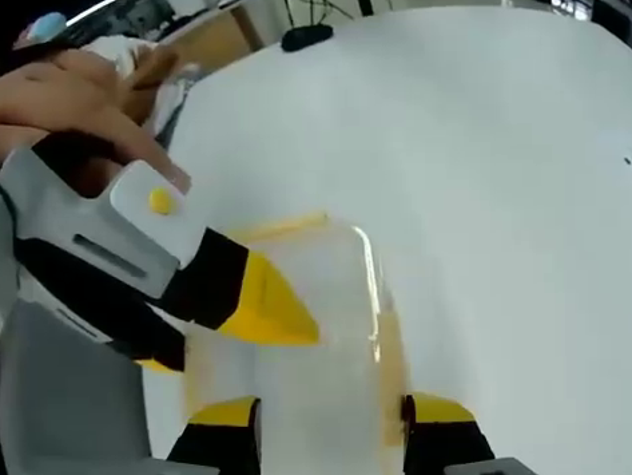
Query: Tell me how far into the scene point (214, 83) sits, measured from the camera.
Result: 18.9 in
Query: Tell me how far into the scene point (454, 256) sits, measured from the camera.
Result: 7.7 in
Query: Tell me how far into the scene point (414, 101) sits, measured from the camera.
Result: 11.2 in
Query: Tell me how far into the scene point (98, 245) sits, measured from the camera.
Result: 2.3 in
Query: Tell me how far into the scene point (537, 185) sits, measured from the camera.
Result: 7.7 in
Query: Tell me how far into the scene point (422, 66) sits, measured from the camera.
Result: 12.4 in
